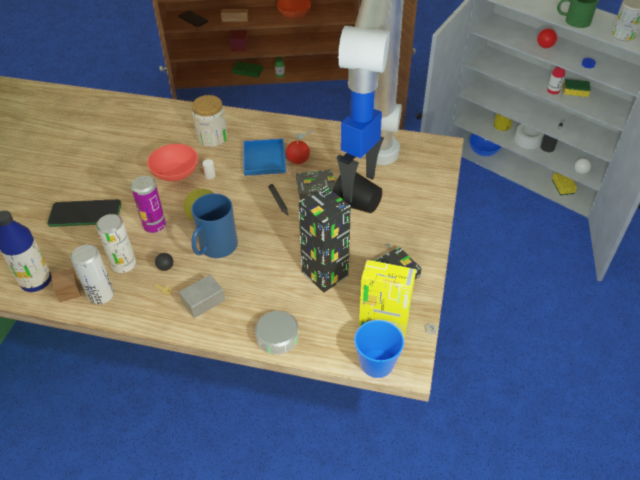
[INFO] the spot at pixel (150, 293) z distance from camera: 1.4m
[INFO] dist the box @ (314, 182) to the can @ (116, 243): 0.5m
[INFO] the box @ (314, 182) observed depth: 1.6m
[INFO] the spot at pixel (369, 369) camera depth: 1.2m
